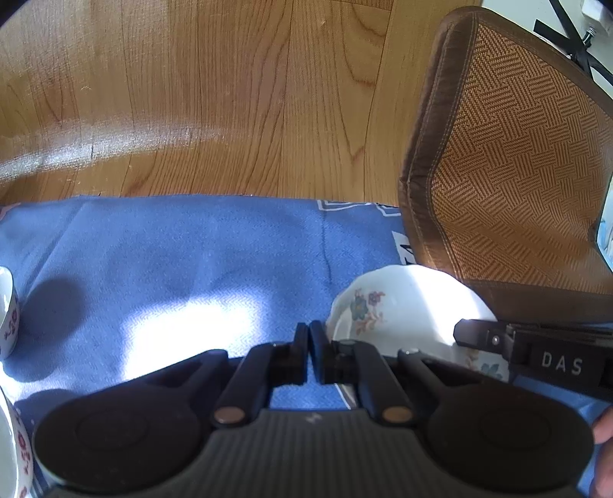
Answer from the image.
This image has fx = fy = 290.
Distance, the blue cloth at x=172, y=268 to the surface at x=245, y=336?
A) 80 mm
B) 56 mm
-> A
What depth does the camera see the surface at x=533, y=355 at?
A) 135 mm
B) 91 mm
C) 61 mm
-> B
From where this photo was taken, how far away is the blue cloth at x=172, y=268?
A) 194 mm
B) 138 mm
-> A
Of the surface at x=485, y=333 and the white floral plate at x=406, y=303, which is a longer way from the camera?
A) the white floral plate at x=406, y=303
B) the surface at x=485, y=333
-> A
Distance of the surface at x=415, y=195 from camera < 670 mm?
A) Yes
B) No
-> A
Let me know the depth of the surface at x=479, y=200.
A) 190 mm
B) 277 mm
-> B
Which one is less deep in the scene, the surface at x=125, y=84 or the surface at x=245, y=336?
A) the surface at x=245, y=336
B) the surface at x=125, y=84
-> A
